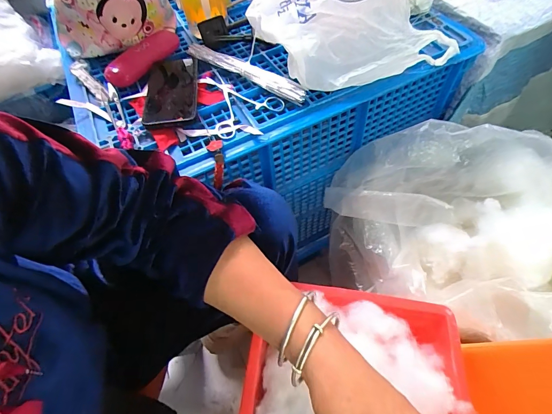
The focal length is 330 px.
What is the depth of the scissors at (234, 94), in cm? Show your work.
Edges: (199, 80), (284, 107)
True size parallel to the image plane ≈ 13.9 cm
Size in pixels = √((284 - 199)² + (107 - 80)²) = 89 px
Distance from the camera = focal length × true size / size in pixels = 330 × 13.9 / 89 = 51.5 cm
